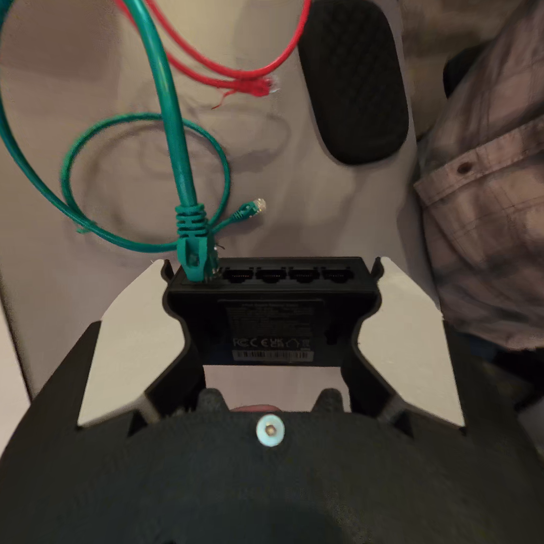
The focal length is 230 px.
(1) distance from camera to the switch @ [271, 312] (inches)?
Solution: That's 3.7 in.
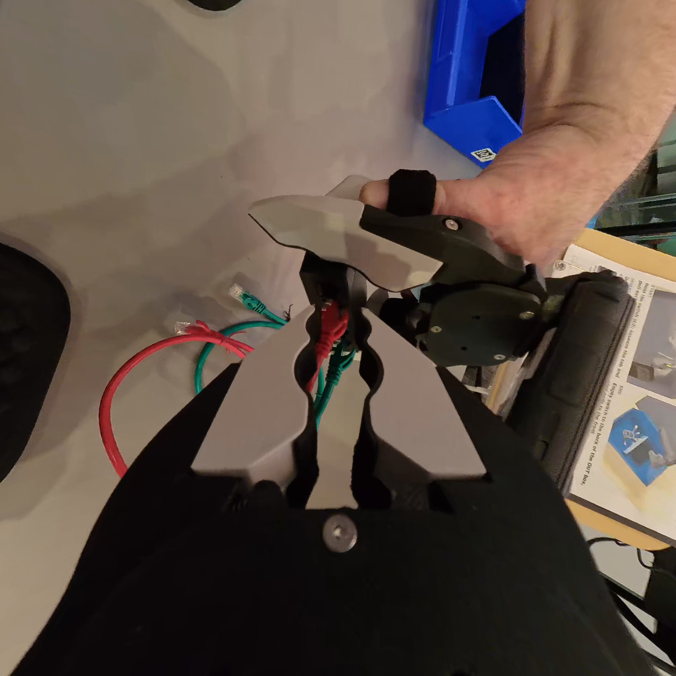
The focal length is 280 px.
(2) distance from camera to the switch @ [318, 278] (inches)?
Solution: That's 5.6 in.
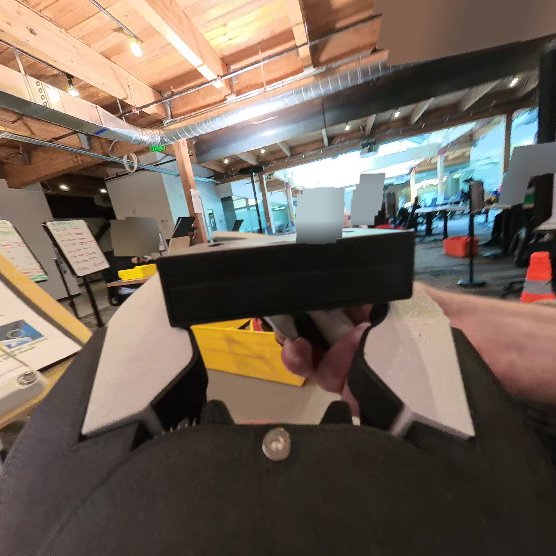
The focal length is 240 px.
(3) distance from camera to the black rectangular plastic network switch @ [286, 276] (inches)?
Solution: That's 3.1 in.
